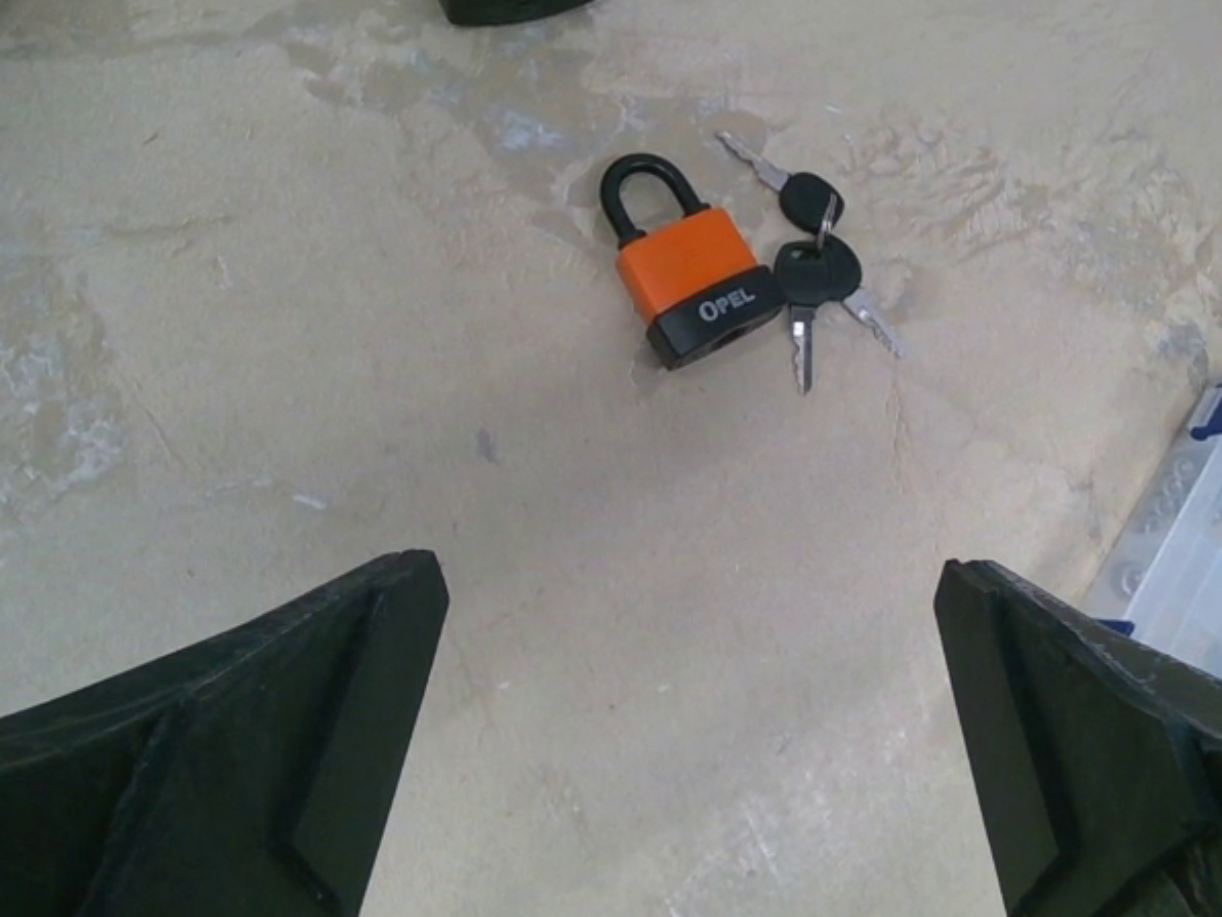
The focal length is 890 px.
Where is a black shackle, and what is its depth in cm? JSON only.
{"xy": [640, 163], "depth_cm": 30.4}
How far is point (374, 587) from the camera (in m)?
0.12
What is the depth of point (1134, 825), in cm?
8.1
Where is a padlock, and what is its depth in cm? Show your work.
Position in the image: (706, 296)
Endpoints: (622, 277), (732, 222)
Apparent span = √((732 - 622)² + (277 - 222)²) = 123 px
True span ≈ 4.2 cm
Distance = focal length × true span / apparent span = 890 × 4.2 / 123 = 30.4 cm
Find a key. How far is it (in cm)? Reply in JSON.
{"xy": [802, 189], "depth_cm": 32.8}
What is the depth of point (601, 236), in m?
0.30
